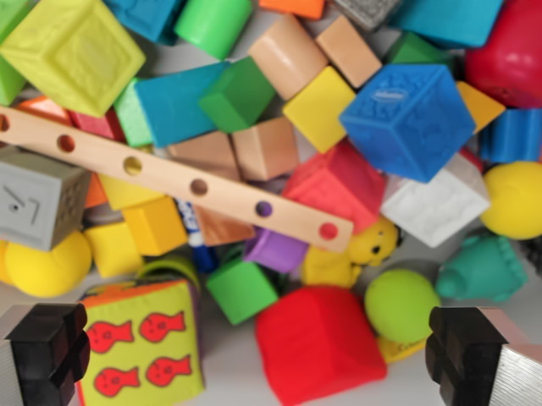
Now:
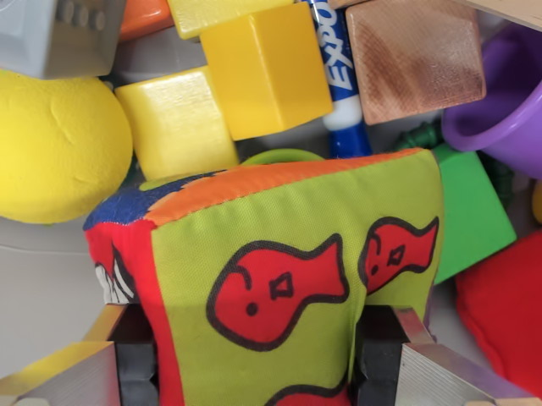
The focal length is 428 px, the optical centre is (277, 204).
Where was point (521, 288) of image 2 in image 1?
[276, 325]
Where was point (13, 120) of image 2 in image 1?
[37, 259]
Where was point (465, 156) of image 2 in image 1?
[248, 263]
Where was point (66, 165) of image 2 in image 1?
[59, 275]
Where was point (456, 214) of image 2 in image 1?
[247, 289]
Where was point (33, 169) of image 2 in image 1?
[45, 278]
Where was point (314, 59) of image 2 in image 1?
[175, 220]
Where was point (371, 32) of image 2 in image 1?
[201, 208]
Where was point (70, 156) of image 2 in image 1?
[61, 271]
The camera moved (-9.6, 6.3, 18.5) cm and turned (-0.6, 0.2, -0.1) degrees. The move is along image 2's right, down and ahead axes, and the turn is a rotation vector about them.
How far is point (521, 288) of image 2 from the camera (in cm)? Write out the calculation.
Match in image 1: (276, 325)
Lens distortion: small
Corrected for the turn = (276, 325) rotated by (0.6, -0.2, 0.1) degrees = (274, 320)
Disparity in x = 274 - 521 = -247 px
Pixels from centre = 274 - 277 = -3 px
Depth = (focal length · move right - pixels from centre · move ahead) / disparity = (428 · (-9.6) - (-3) · 18.5) / (-247) = (-4108.8 - (-55.5)) / (-247) = -4053.3 / (-247) = 16.4 cm
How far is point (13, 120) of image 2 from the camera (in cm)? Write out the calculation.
Match in image 1: (37, 259)
Lens distortion: small
Corrected for the turn = (37, 259) rotated by (0.6, -0.2, 0.1) degrees = (35, 254)
Disparity in y = 254 - 120 = 134 px
Pixels from centre = 254 - 204 = 50 px
Depth = (focal length · move down - pixels from centre · move ahead) / disparity = (428 · 6.3 - 50 · 18.5) / 134 = (2696.4 - 925) / 134 = 1771.4 / 134 = 13.2 cm
